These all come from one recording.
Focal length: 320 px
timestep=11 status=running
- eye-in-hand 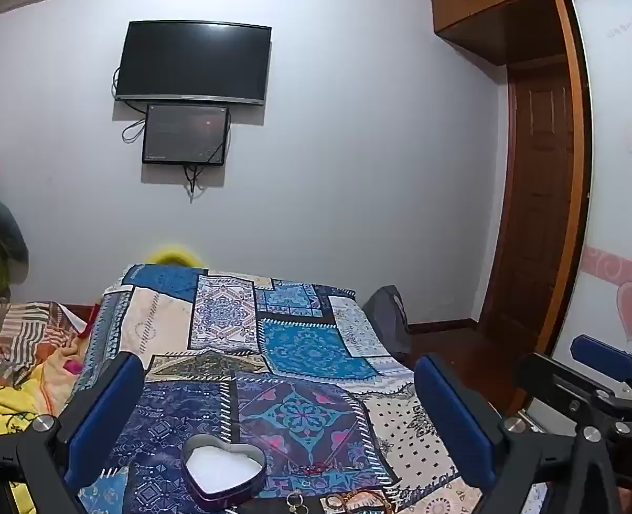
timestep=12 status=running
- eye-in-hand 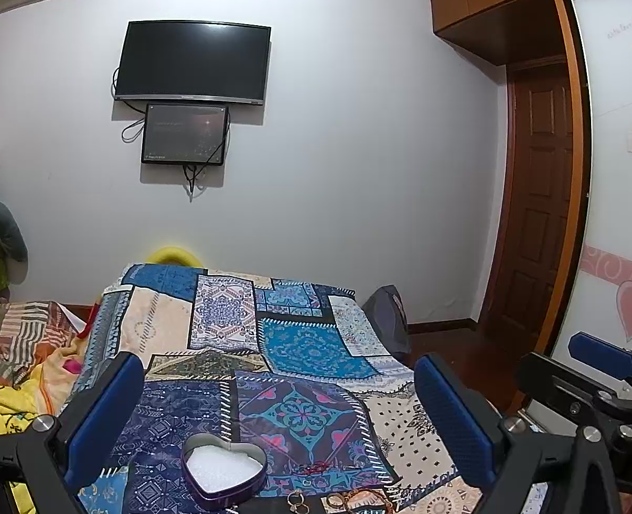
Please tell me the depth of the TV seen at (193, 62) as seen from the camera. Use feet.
4.1

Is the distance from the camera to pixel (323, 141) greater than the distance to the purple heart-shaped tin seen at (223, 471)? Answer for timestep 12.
Yes

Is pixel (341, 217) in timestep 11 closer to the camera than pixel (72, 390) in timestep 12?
No

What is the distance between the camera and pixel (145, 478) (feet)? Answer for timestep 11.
0.9

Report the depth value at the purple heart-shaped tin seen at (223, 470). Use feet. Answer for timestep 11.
1.0

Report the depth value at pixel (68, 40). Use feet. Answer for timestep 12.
3.3

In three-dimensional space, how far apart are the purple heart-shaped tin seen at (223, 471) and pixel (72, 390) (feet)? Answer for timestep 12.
1.2

